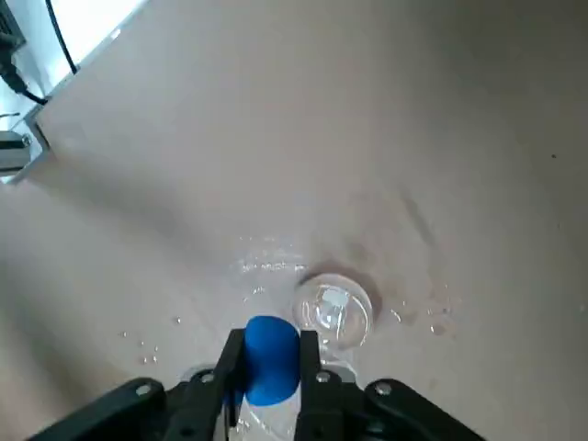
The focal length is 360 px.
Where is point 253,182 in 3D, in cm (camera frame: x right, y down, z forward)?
(-4.1, -3.9, 34.5)

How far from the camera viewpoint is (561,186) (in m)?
0.278

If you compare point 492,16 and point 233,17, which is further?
point 233,17

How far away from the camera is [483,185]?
292mm

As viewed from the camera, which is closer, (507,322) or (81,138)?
(507,322)

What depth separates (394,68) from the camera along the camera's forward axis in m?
0.289

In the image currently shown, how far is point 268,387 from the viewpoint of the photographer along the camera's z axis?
0.130 m

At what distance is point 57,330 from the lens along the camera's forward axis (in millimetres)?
467

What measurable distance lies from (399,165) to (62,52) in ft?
1.185

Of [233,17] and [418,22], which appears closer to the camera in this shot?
[418,22]

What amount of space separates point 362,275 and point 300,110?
16.2 cm

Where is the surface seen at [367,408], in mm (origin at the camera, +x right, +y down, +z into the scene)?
(20, 53, 101)

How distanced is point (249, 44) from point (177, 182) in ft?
0.496

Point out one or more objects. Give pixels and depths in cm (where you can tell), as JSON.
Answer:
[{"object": "short beaker", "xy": [333, 308]}, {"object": "pipette", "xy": [269, 361], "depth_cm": 13.0}]

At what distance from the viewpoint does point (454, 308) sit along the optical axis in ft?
1.060

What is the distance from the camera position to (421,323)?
0.335m

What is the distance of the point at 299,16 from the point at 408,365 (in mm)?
337

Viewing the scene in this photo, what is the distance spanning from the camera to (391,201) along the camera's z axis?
0.315 metres
